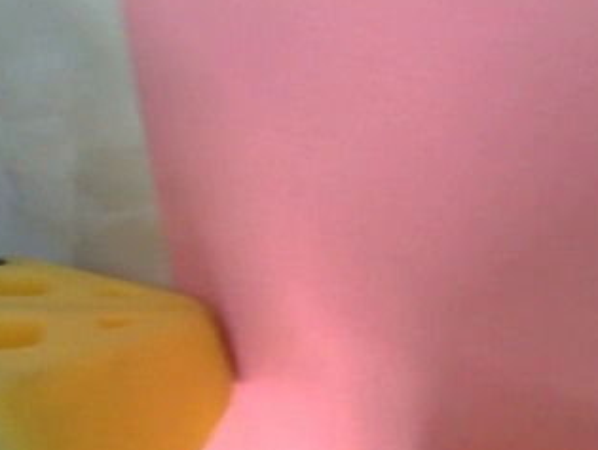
The range from the camera to the spot at column 541, row 312 is 8.0 cm.
The spot at column 399, row 331 and the spot at column 131, row 162 sit about 4.9 cm from each other.
The depth of the spot at column 247, row 40 is 9.6 cm.
Of the spot at column 452, row 99 and the spot at column 348, row 428, nearest the camera position is the spot at column 452, row 99.
From the viewpoint of this photo, the spot at column 304, row 152 is 9.5 cm away.
